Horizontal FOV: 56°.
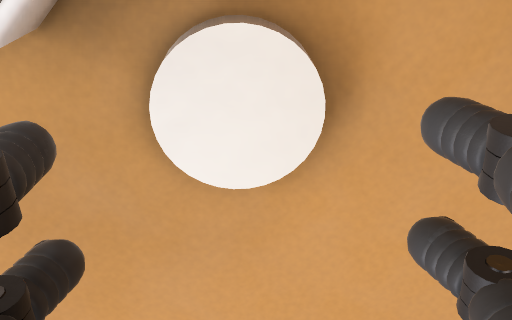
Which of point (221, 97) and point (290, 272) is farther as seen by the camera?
point (290, 272)

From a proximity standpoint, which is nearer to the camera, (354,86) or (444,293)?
(354,86)

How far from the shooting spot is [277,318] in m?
0.340

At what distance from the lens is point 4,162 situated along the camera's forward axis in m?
0.103

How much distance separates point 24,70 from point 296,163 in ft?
0.501

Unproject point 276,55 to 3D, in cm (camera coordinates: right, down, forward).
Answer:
(1.0, -5.1, 23.4)

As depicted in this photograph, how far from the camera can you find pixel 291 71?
238mm

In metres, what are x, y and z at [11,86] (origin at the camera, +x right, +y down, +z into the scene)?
(-0.131, -0.039, 0.260)

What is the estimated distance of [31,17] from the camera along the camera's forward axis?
0.214 meters

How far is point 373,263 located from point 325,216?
0.051 m

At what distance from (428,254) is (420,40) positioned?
0.158 meters

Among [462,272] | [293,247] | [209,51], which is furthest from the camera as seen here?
[293,247]

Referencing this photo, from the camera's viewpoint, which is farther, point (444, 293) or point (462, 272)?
point (444, 293)

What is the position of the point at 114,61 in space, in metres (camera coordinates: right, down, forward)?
(-0.075, -0.052, 0.256)

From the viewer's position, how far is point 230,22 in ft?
0.754

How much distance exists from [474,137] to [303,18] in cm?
15.7

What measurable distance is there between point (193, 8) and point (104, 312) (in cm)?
21.3

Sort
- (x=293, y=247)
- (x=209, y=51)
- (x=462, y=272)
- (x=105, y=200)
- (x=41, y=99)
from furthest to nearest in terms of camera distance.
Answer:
1. (x=293, y=247)
2. (x=105, y=200)
3. (x=41, y=99)
4. (x=209, y=51)
5. (x=462, y=272)

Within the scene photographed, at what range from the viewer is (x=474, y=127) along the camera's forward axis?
0.365 ft

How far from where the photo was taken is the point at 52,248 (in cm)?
13.5

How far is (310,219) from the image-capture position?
0.304m

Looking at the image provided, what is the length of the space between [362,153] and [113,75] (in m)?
0.147

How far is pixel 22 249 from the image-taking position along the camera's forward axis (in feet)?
1.004
